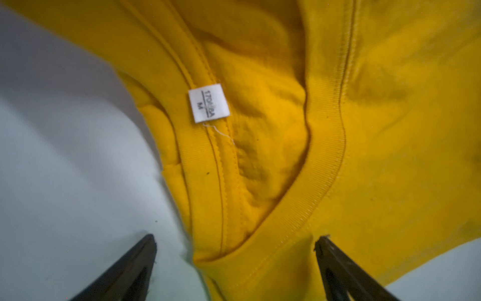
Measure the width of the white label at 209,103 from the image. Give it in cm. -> Around 1.7 cm across.
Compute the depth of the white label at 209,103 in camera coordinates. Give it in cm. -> I'd say 8.3 cm.
